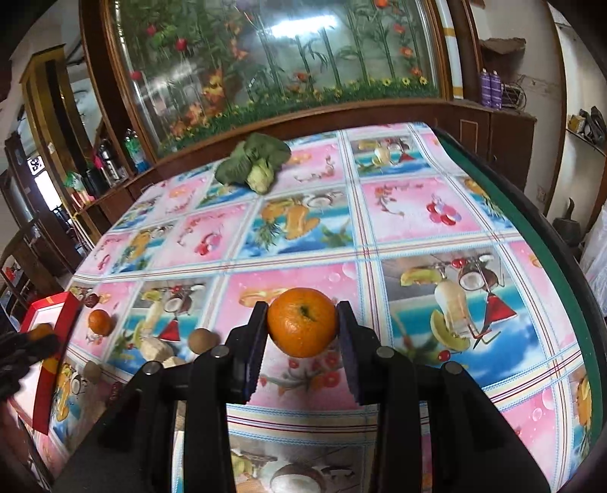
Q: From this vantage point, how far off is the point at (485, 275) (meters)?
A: approximately 0.157 meters
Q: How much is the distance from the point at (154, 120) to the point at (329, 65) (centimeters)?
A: approximately 111.1 centimeters
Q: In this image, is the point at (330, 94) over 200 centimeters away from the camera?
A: no
